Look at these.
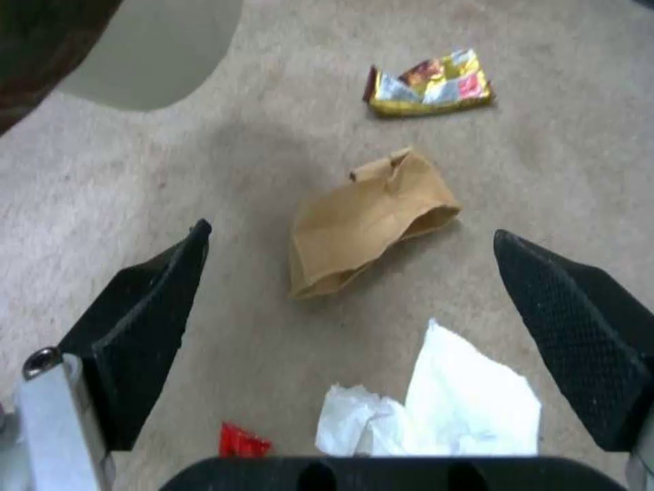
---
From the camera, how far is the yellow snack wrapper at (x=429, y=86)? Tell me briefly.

48.6 cm from the camera.

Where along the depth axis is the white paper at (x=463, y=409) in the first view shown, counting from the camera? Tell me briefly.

Roughly 27.8 cm from the viewpoint.

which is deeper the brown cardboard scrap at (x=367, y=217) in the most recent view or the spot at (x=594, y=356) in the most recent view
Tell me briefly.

The brown cardboard scrap at (x=367, y=217) in the most recent view is the farther one.

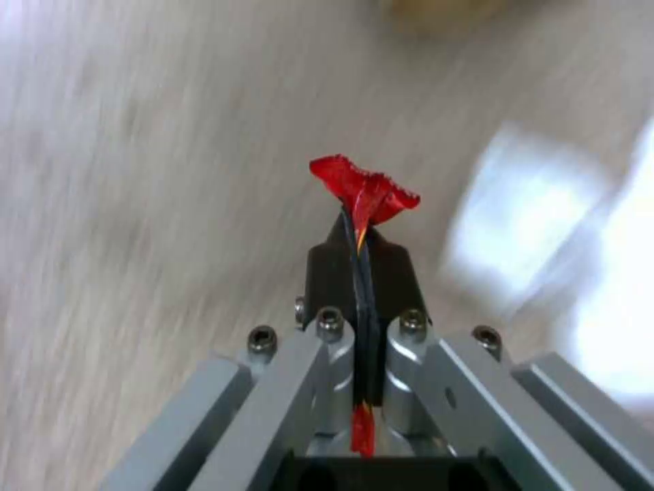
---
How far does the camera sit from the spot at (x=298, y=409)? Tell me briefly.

Roughly 7.2 cm from the viewpoint.

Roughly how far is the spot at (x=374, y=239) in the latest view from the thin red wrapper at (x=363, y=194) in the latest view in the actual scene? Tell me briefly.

approx 1.4 cm

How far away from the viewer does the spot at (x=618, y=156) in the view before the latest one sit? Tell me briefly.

It's about 45.1 cm away.

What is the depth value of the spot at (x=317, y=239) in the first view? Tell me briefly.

Estimated at 33.3 cm.

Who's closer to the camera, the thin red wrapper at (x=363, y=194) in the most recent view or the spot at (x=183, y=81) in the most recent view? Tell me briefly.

The thin red wrapper at (x=363, y=194) in the most recent view is in front.

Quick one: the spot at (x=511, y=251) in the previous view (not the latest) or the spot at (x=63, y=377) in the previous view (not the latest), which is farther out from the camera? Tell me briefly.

The more distant is the spot at (x=511, y=251) in the previous view (not the latest).

